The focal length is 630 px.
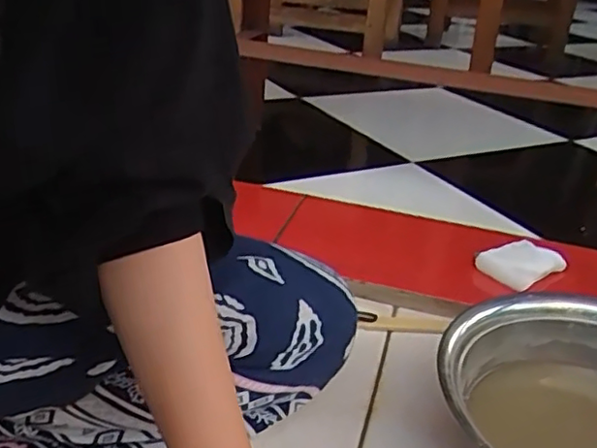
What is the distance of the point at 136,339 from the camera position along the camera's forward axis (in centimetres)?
36.4

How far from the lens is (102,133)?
1.033ft

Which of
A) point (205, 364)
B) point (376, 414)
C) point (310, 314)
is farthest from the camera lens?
point (376, 414)

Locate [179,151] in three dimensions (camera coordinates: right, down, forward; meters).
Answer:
(-0.066, -0.040, 0.349)

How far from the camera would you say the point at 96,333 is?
16.71 inches

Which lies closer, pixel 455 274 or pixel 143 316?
pixel 143 316

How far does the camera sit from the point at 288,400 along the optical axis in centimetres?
51.4

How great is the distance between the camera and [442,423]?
0.57 metres

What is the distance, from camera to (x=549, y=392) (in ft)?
2.02

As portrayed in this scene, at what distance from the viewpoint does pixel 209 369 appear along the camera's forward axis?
36.5 cm

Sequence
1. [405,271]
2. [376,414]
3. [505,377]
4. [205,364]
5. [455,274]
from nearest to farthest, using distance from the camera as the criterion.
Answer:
[205,364]
[376,414]
[505,377]
[455,274]
[405,271]

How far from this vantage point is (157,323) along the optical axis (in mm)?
363

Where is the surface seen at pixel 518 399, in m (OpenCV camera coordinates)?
(0.218, 0.173, 0.631)

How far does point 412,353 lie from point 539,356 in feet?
0.40

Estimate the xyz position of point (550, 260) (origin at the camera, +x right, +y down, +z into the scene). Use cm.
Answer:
(30.4, 4.4, 76.8)

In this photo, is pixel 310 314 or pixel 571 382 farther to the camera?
pixel 571 382

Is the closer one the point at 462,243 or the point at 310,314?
the point at 310,314

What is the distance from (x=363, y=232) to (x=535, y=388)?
4.103 feet

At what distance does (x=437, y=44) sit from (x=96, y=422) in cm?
180.9

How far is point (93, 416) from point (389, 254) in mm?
1371

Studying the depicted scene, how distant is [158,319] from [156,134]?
10.6 cm

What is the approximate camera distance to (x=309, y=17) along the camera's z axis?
1.64 metres
